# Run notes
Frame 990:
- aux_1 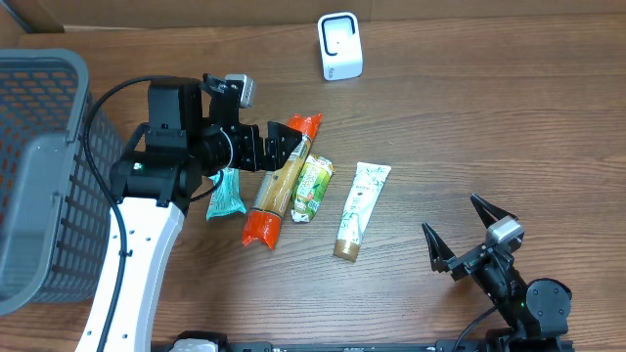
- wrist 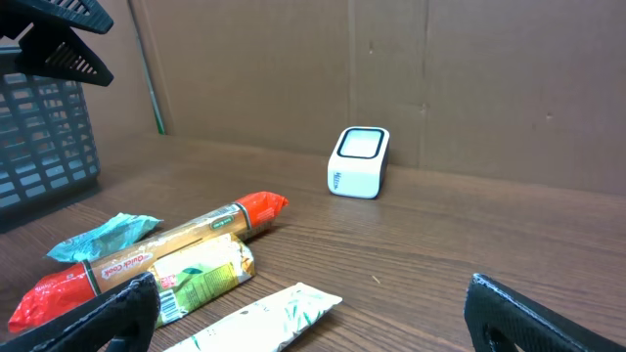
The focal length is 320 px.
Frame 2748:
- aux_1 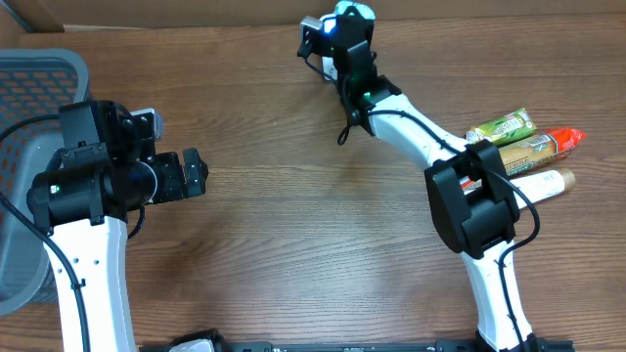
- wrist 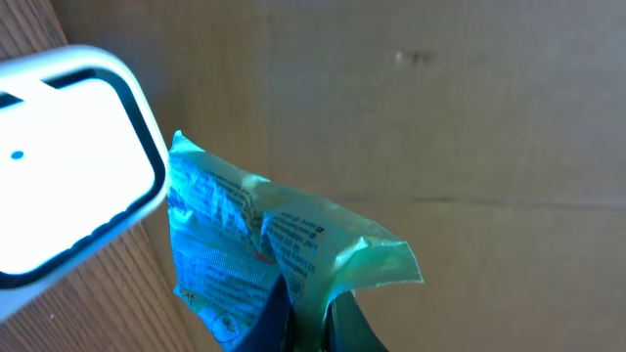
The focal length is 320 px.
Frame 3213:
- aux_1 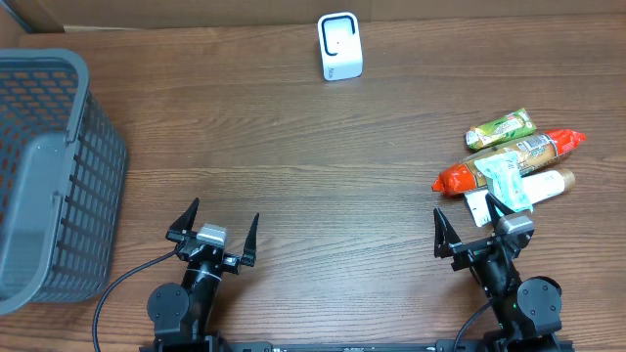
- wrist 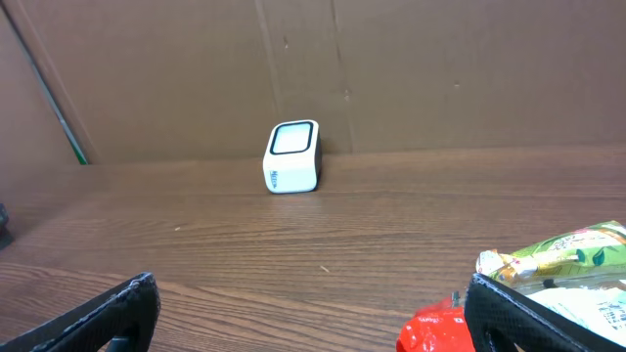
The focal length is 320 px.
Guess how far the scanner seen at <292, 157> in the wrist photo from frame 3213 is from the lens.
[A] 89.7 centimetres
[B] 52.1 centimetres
[B]
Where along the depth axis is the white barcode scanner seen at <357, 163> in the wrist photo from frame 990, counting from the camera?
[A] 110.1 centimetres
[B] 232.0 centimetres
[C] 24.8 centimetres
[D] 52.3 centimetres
[D]
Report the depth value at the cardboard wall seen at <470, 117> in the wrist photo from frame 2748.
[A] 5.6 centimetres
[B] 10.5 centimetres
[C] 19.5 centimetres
[C]
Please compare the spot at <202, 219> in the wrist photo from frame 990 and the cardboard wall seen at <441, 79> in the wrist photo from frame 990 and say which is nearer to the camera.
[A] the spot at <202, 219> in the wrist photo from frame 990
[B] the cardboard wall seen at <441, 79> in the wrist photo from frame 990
[A]
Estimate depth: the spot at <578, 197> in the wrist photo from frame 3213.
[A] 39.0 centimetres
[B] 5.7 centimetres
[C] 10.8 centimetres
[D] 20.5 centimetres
[A]
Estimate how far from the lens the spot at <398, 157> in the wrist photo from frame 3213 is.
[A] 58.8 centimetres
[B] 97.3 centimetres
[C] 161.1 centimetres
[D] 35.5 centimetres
[A]
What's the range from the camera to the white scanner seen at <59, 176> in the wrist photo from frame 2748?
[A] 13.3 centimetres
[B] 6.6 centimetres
[A]
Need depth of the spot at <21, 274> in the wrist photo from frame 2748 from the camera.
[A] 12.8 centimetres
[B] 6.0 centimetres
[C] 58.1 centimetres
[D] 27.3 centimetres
[A]
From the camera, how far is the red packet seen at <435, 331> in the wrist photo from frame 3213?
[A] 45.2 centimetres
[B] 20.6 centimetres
[B]
